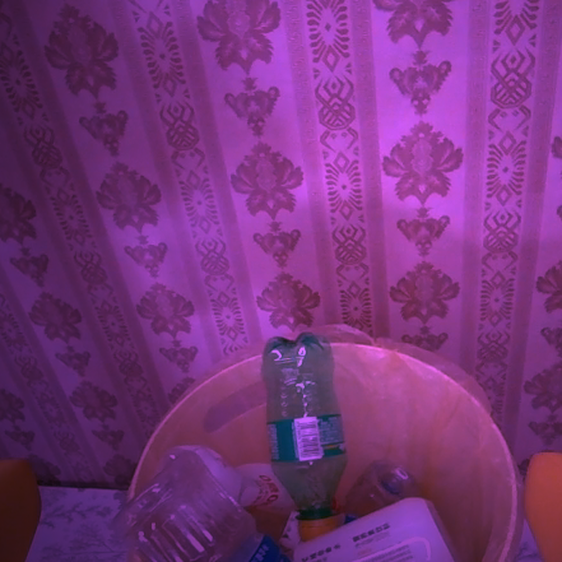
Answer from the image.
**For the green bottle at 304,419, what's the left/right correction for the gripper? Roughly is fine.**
2 centimetres right.

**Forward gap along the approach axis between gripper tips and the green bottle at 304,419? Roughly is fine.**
About 24 centimetres.

